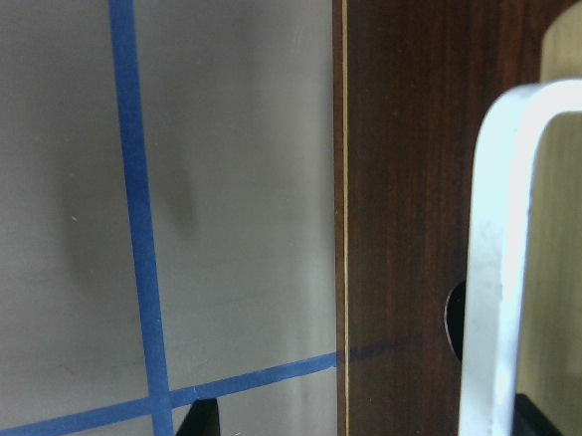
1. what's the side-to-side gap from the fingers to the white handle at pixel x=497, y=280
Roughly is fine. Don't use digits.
Right by three centimetres.
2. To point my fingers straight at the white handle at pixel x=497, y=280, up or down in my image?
Up.
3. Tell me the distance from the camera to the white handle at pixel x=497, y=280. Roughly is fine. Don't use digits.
Eleven centimetres.
